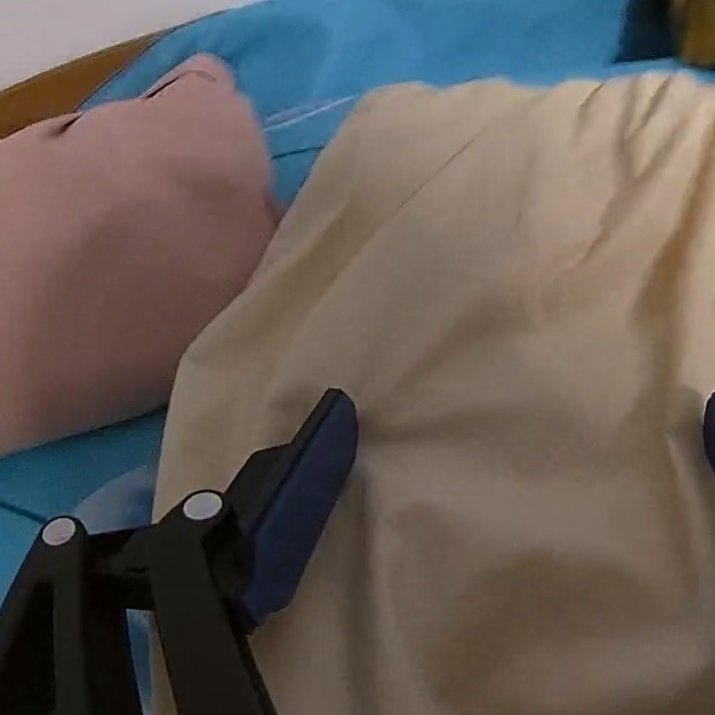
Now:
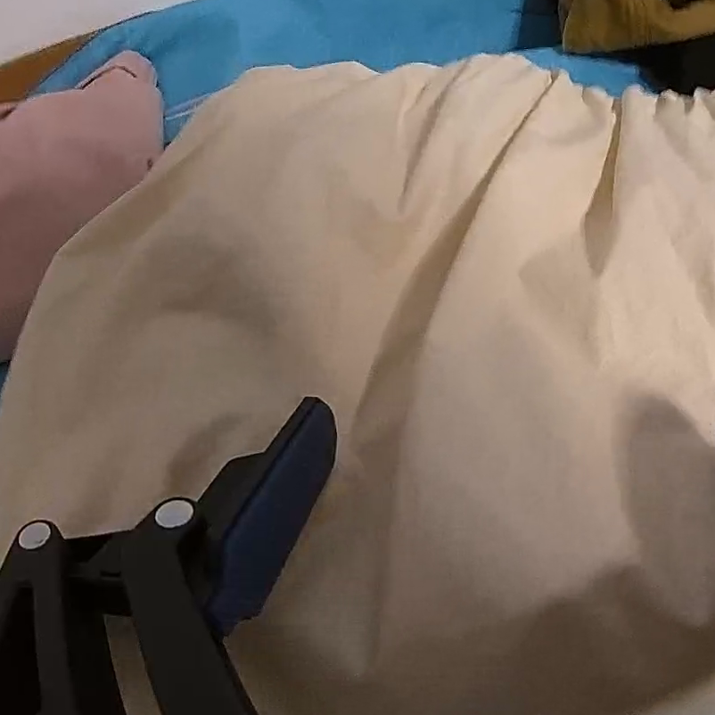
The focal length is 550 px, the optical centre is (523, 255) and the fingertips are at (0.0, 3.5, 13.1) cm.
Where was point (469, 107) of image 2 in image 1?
[655, 132]
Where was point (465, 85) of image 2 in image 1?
[646, 105]
